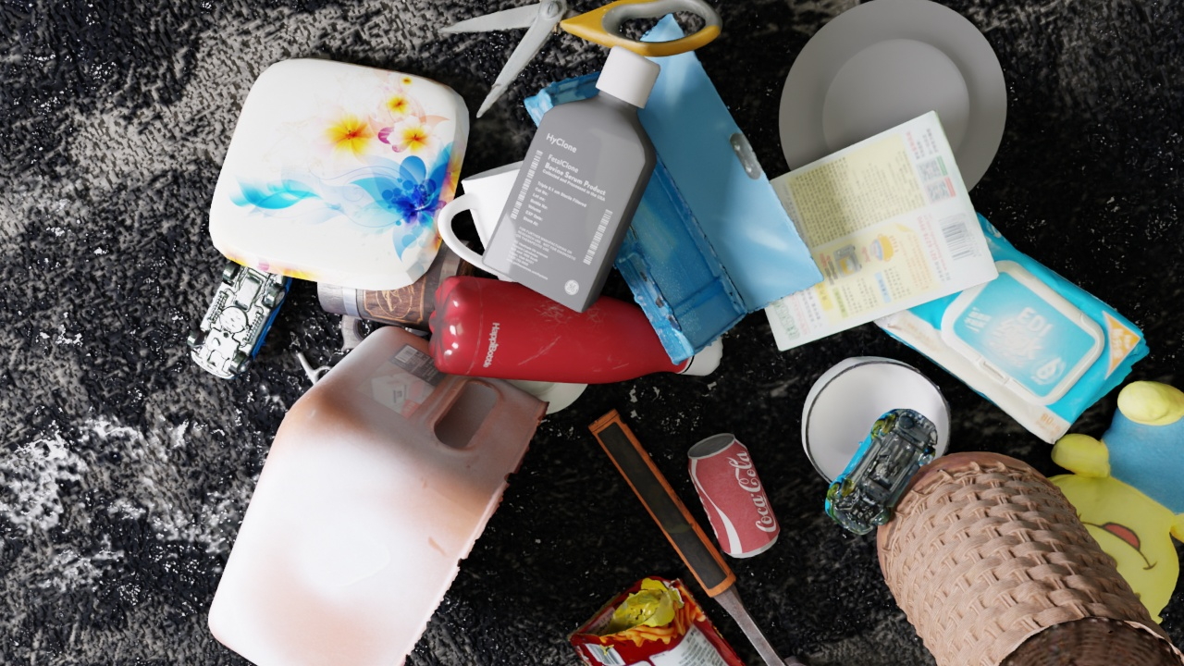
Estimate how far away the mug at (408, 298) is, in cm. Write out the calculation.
Edge pixels: (324, 310), (472, 266)
Actual span parallel to the image plane ≈ 12.7 cm
Apparent span = √((472 − 324)² + (310 − 266)²) = 154 px
Focal length ≈ 850 px
Depth = focal length × actual span ÷ apparent span = 850 × 12.7 ÷ 154 = 70.1 cm
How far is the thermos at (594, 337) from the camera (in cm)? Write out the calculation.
Edge pixels: (429, 323), (722, 352)
Actual span parallel to the image plane ≈ 22.9 cm
Apparent span = √((722 − 429)² + (352 − 323)²) = 294 px
Depth = focal length × actual span ÷ apparent span = 850 × 22.9 ÷ 294 = 66.2 cm
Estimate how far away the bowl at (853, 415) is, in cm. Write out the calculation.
Edge pixels: (801, 419), (949, 419)
Actual span parallel to the image plane ≈ 12.2 cm
Apparent span = 949 − 801 = 148 px
Depth = focal length × actual span ÷ apparent span = 850 × 12.2 ÷ 148 = 70.1 cm
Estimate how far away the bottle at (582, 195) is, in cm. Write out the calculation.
Edge pixels: (634, 52), (533, 290)
Actual span parallel to the image plane ≈ 18.0 cm
Apparent span = √((634 − 533)² + (290 − 52)²) = 259 px
Depth = focal length × actual span ÷ apparent span = 850 × 18.0 ÷ 259 = 59.1 cm
